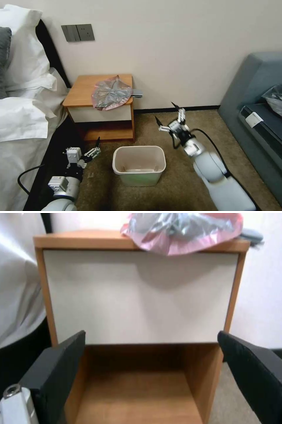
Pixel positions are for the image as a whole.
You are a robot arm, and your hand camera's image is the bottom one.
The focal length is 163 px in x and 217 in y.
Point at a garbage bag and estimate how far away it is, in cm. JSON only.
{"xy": [183, 229], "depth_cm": 23.7}
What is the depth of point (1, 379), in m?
0.300
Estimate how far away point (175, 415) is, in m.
0.483
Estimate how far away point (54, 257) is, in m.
0.282
